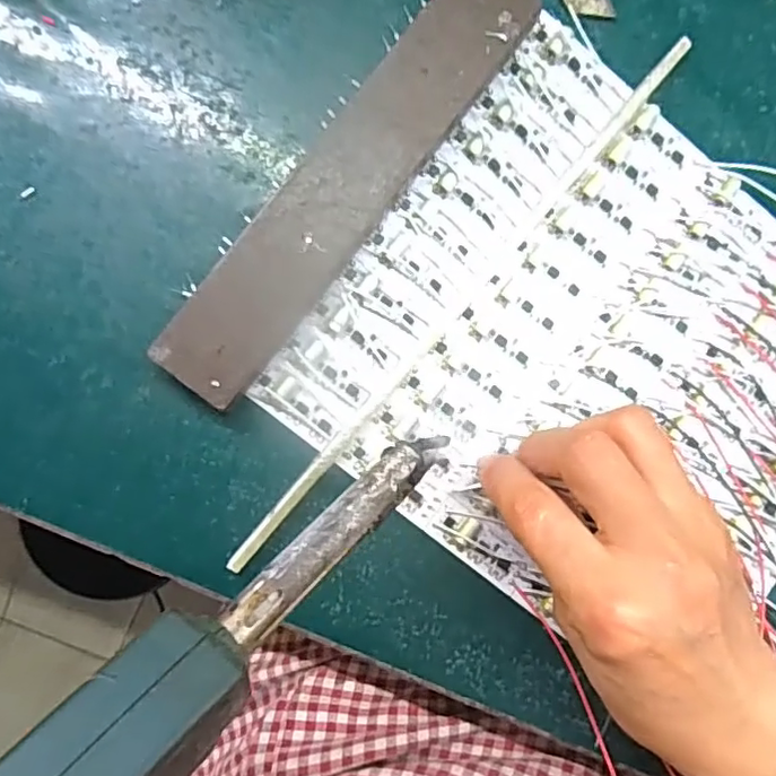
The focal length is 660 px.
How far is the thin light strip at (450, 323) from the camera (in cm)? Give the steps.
Opposite edges: (690, 46), (234, 572)
True span ≈ 27.9 cm
Apparent span = √((690 - 234)² + (572 - 46)²) = 696 px
Distance from the camera = focal length × true span / apparent span = 660 × 27.9 / 696 = 26.5 cm
